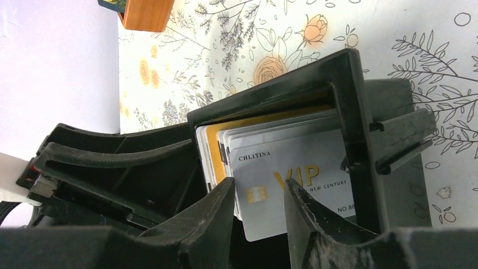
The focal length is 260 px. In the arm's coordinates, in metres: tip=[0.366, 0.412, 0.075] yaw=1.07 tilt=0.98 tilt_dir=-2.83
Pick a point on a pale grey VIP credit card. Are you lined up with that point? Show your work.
Pale grey VIP credit card: pixel (304, 158)
Going straight down, the gripper lands at: (259, 181)
Gap right in the image ≈ 0.017 m
Gap up in the image ≈ 0.014 m
Image right, in the arm's axes = (cos(yaw), sin(yaw)) = (cos(1.07), sin(1.07)) = (0.480, 0.877)
Image up, in the arm's axes = (-sin(yaw), cos(yaw)) = (-0.877, 0.480)
Move = gap right * image right + gap up * image up = 0.017 * (0.480, 0.877) + 0.014 * (-0.877, 0.480) = (-0.004, 0.022) m
Target = tip + move = (0.366, 0.412) + (-0.004, 0.022) = (0.362, 0.434) m
Length of the move = sqrt((-0.004)^2 + 0.022^2) = 0.022 m
Lined up (within 0.02 m)? 0.022 >= 0.02, so no
